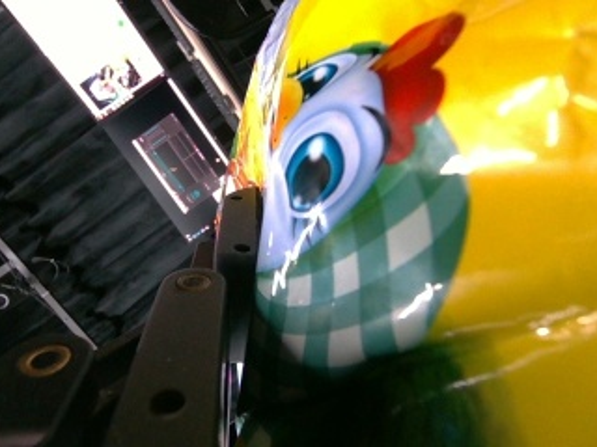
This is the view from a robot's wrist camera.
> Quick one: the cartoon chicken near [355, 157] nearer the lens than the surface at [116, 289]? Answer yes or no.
yes
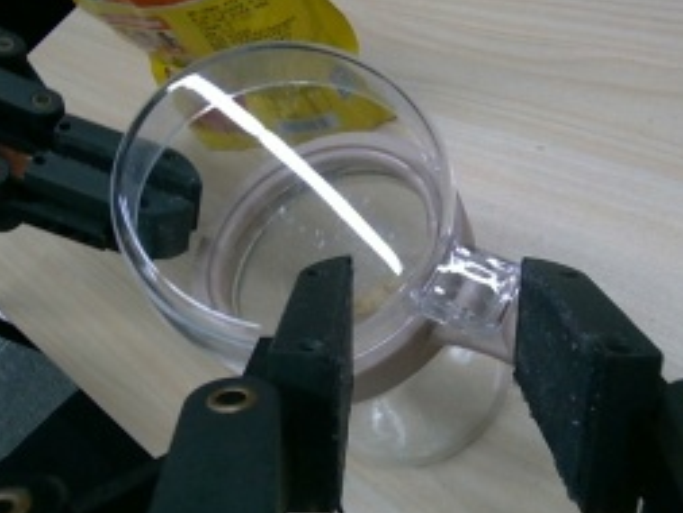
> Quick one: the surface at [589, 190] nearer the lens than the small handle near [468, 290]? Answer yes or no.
no
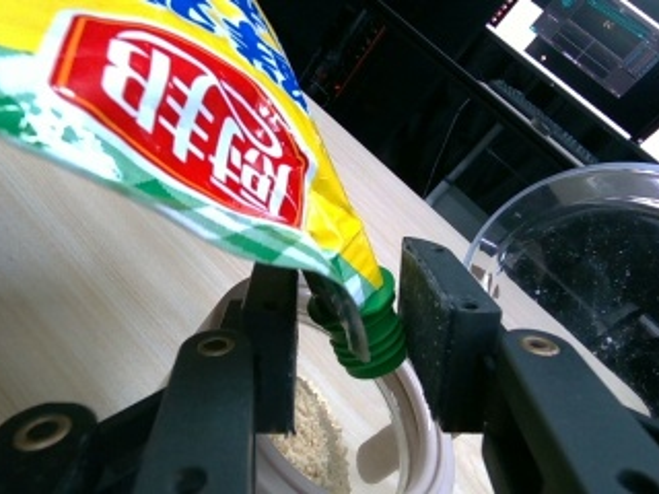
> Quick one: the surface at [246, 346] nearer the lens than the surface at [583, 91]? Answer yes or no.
yes
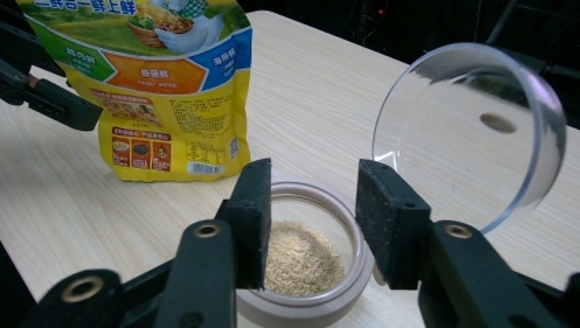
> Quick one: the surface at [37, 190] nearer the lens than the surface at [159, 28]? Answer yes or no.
no
